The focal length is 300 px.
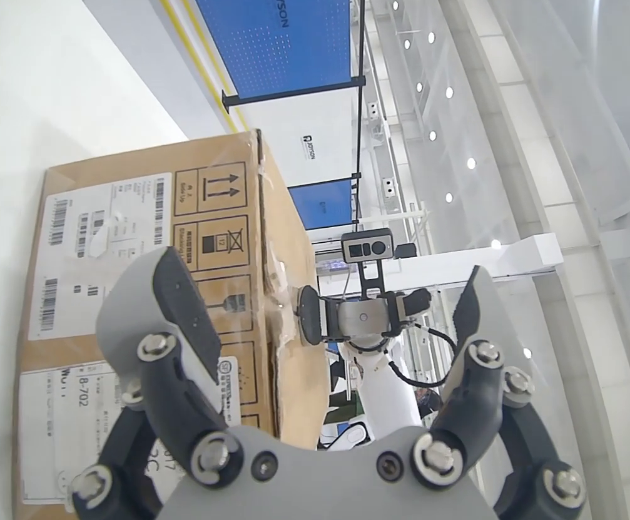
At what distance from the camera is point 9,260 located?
0.187m

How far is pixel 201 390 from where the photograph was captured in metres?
0.080

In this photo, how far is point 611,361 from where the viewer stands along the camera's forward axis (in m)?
3.896

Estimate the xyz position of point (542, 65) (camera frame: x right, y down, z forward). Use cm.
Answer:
(371.6, -320.2, 448.8)

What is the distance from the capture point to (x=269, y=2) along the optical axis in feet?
5.727

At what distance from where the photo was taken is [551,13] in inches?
161.11

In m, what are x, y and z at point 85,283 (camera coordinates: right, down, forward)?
(-0.146, 0.015, 0.190)

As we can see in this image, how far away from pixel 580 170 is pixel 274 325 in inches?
232.26

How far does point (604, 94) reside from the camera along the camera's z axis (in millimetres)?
3633

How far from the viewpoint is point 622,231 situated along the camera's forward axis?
3.807 m

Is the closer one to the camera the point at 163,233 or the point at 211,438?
the point at 211,438

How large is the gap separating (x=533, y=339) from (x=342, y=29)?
5.495 m

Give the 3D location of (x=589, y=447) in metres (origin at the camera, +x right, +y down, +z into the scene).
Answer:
(4.299, 2.967, 4.218)

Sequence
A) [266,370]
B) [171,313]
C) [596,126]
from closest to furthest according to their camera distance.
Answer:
[171,313], [266,370], [596,126]

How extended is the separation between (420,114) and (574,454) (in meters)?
7.439

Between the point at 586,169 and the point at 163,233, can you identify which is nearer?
the point at 163,233

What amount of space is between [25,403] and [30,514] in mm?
61

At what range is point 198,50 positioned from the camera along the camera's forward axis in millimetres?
1939

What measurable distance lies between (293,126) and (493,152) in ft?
14.483

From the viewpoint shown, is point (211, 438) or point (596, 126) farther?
point (596, 126)

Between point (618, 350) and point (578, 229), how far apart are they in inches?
73.41

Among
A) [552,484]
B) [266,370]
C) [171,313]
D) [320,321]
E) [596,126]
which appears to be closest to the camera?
[552,484]

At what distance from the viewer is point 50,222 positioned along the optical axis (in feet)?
0.666
